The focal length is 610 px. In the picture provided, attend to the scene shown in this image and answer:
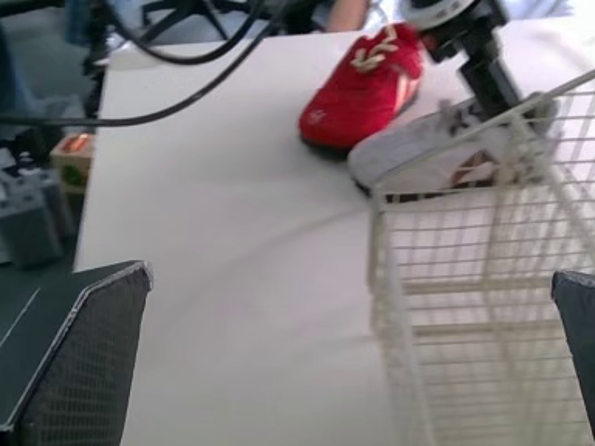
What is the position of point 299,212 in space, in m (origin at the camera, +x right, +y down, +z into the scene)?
(0.001, -0.008, 0.448)

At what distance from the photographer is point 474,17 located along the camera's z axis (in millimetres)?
407

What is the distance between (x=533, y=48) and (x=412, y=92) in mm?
178

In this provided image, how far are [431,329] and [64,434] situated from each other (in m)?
0.306

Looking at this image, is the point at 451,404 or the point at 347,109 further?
the point at 347,109

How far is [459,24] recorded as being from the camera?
0.409 metres

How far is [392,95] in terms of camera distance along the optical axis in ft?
1.686

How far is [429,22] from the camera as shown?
0.403m

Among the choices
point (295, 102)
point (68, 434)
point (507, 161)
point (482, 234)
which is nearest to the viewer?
point (68, 434)

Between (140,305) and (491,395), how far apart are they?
268 millimetres

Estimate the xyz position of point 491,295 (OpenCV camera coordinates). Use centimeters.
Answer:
(11.6, 4.3, 35.7)

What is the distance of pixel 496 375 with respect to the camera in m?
0.328

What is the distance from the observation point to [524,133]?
253 mm

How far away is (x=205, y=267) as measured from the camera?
40.7 centimetres

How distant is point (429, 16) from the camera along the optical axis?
15.73 inches

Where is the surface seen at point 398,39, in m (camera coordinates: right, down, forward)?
(0.090, -0.163, 0.545)

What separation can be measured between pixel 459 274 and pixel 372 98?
0.625 feet

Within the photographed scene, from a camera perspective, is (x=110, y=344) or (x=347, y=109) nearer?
(x=110, y=344)

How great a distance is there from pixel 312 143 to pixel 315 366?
0.220 meters

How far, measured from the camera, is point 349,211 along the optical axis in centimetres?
44.6

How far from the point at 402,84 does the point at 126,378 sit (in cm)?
47.2

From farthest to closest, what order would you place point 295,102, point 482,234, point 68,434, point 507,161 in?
point 295,102
point 482,234
point 507,161
point 68,434

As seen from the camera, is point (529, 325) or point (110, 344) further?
point (529, 325)
